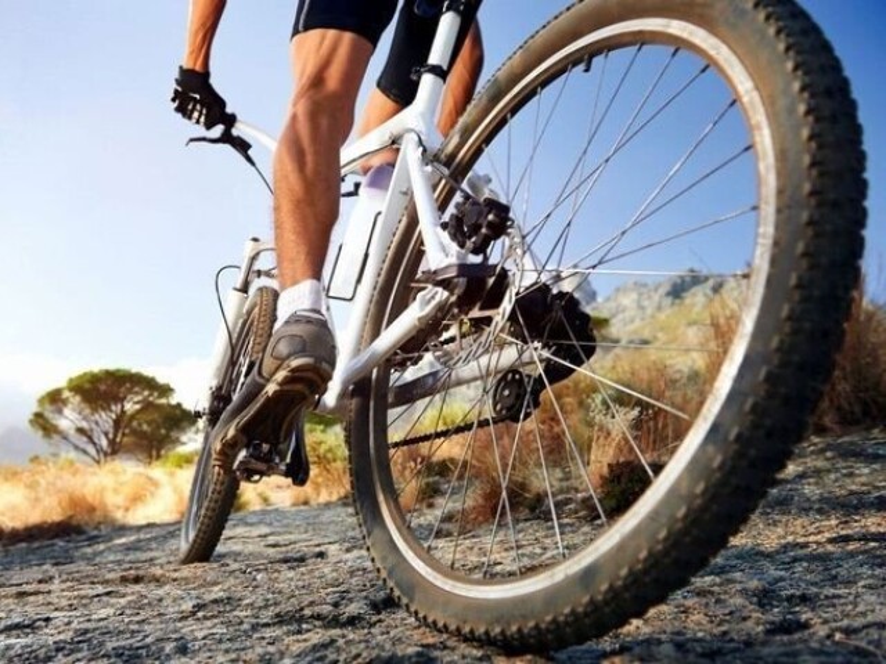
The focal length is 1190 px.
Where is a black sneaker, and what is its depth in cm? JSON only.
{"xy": [278, 388], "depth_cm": 166.4}
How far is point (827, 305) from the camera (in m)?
1.24
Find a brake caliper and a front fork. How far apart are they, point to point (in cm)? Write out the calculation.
Brake caliper: at (478, 223), depth ≈ 167.1 cm
Front fork: at (231, 325), depth ≈ 246.5 cm
Gap across the image ≈ 50.7 cm
Depth gap = 246.5 − 167.1 = 79.4 cm
Straight-line distance = √(gap across the image² + depth gap²) = √(50.7² + 79.4²) = 94.2 cm
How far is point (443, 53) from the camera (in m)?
1.86
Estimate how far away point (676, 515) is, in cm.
125.6
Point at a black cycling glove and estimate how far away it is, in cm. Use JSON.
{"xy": [200, 100], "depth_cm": 231.5}
